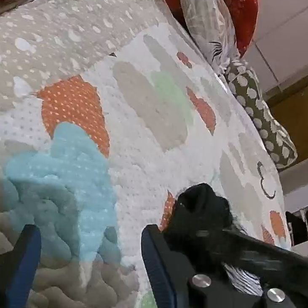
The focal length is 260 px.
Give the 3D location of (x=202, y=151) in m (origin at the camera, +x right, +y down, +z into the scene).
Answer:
(0.068, -0.003, 0.363)

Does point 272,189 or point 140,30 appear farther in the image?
point 272,189

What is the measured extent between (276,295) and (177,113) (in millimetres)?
302

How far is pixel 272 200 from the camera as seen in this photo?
62.6 centimetres

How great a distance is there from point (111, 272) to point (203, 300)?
0.10m

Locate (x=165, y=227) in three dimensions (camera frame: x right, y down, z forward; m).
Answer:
(0.011, 0.062, 0.216)

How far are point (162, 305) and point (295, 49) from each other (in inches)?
96.44

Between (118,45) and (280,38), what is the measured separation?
217.4 cm

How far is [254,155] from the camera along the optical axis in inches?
25.52

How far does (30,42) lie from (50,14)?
7.8 centimetres

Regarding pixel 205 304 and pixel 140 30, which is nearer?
pixel 205 304

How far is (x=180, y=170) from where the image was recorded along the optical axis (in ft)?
0.94

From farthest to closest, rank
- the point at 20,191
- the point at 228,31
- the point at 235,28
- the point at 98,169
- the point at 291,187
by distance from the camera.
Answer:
the point at 291,187 > the point at 235,28 > the point at 228,31 > the point at 98,169 > the point at 20,191

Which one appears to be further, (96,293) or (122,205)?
(122,205)

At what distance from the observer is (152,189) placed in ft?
0.74

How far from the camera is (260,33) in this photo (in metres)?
1.95

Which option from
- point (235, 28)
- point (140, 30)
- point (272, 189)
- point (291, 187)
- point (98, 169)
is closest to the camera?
point (98, 169)

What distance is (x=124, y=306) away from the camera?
15.0cm

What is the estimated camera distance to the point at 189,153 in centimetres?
32.4

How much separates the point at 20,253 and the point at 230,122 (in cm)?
56.9

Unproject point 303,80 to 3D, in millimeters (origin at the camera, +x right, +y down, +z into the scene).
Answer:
(1763, -819, 2536)

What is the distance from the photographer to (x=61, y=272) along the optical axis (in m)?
0.13

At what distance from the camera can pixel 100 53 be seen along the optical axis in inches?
10.60
